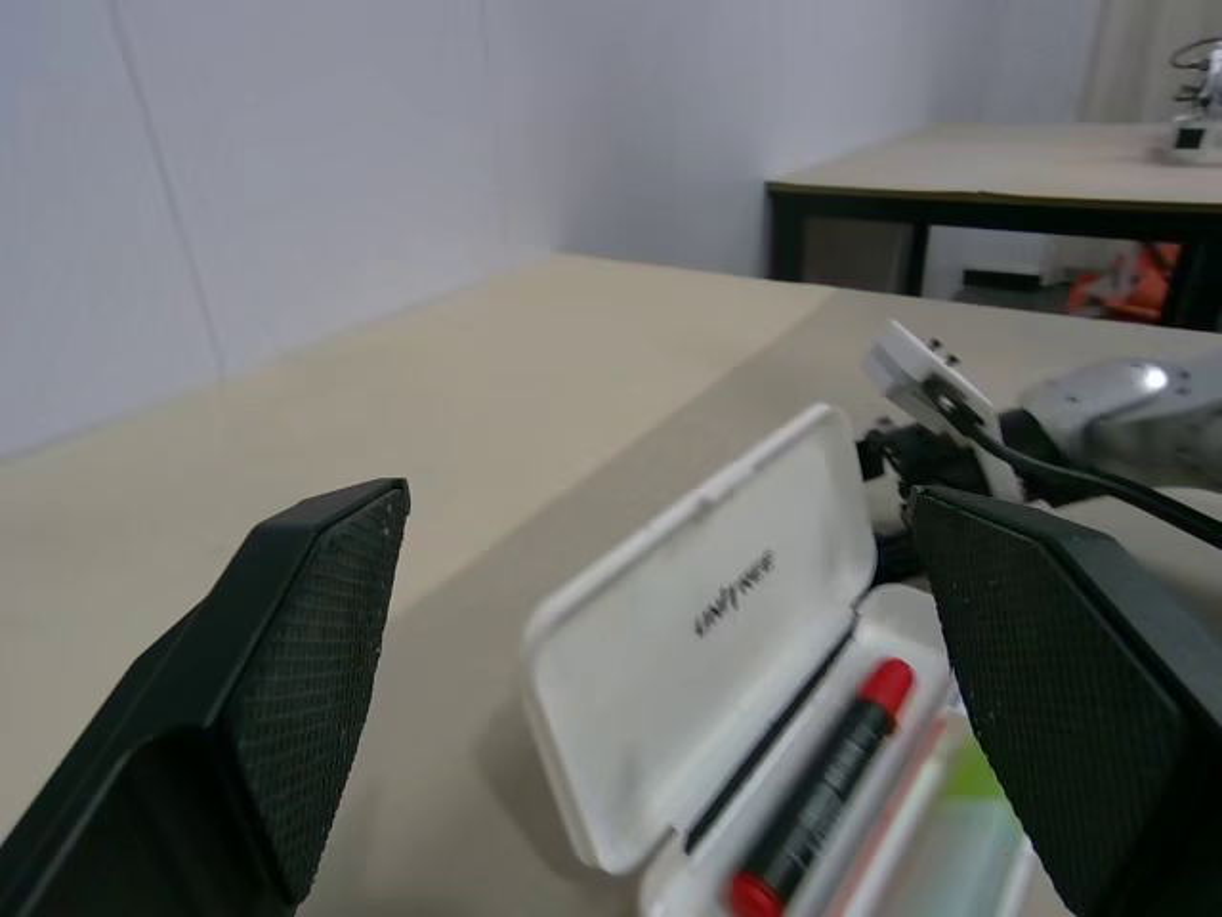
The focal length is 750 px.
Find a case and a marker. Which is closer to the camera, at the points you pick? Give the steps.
Case: pixel (778, 568), depth ~ 29.8 cm
Marker: pixel (795, 835), depth ~ 22.7 cm
Depths: 22.7 < 29.8
Closer: marker
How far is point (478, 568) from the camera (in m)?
0.375
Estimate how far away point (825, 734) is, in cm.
26.2
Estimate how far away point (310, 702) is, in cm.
7.0
